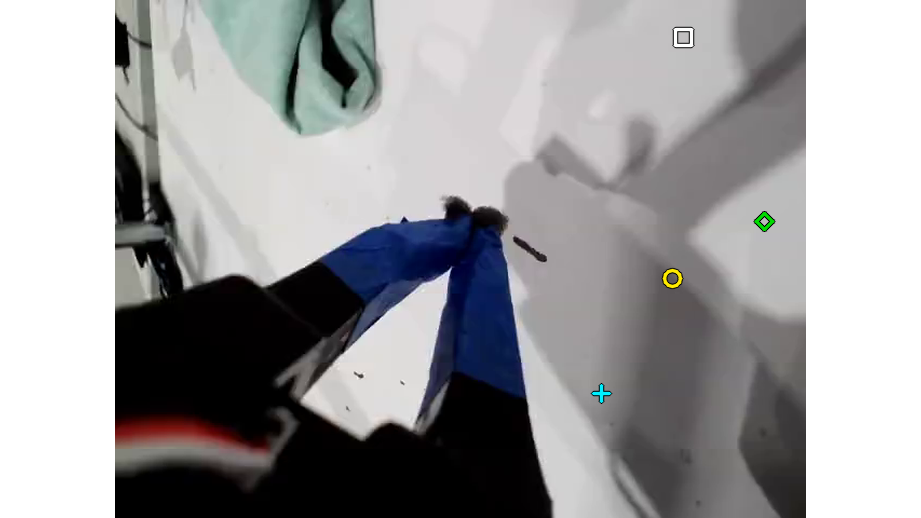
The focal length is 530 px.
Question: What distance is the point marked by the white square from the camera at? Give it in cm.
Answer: 14.1 centimetres

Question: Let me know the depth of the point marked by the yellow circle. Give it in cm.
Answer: 15.4 centimetres

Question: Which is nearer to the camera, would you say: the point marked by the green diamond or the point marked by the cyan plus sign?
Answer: the point marked by the green diamond

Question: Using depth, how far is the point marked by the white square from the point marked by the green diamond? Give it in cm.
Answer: 5.3 centimetres

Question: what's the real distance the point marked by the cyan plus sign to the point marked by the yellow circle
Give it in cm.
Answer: 4.8 centimetres

